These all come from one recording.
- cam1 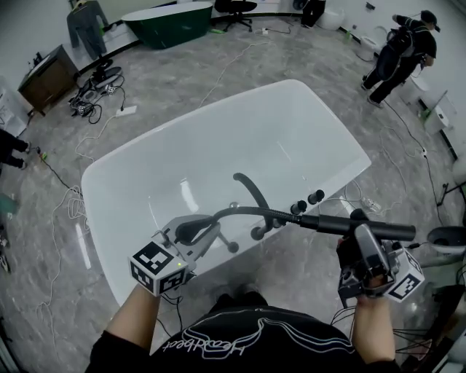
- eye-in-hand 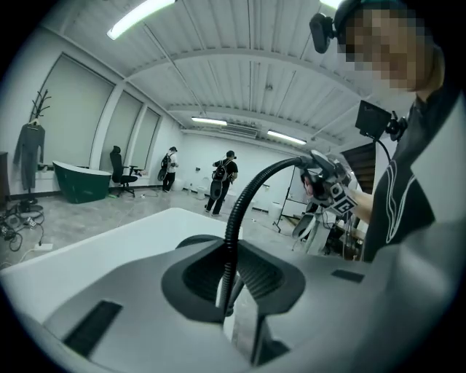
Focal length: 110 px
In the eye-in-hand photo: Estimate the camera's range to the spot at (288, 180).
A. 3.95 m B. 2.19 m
A.
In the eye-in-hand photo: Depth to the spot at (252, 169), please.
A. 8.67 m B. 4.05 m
B.
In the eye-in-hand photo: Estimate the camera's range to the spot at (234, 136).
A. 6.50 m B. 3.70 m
B.
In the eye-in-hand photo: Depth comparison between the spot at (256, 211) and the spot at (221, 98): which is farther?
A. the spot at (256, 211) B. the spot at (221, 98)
A.
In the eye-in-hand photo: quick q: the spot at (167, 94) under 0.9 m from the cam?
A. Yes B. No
B.
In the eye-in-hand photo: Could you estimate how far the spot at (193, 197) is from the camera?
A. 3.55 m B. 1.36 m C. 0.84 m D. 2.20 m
A.
